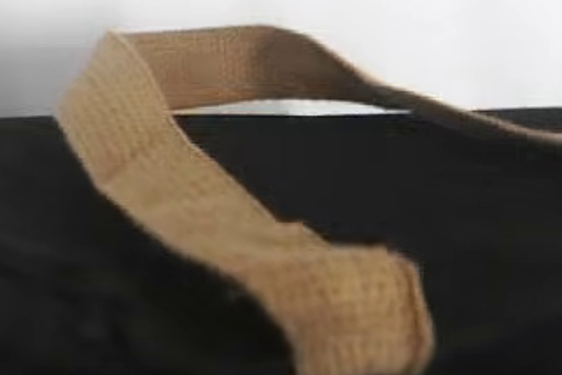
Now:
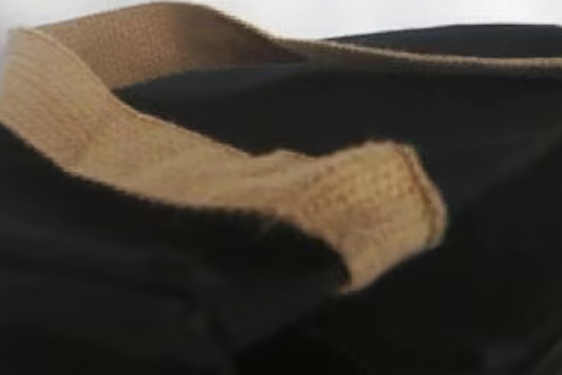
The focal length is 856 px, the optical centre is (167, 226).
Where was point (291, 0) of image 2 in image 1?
[434, 68]
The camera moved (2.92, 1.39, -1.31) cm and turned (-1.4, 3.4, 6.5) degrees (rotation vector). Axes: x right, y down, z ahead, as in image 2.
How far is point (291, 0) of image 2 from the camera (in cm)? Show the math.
Same point in image 1: (434, 68)
Lens distortion: small
Corrected for the turn = (434, 68) rotated by (1.4, -3.4, -6.5) degrees = (360, 23)
Disparity in x = 360 - 291 = 69 px
Pixels from centre = 360 - 167 = 193 px
Depth = (focal length × move right - pixels from centre × move ahead) / disparity = (856 × 2.92 - 193 × (-1.31)) / 69 = (2499.52 - (-252.83)) / 69 = 2752.35 / 69 = 39.9 cm
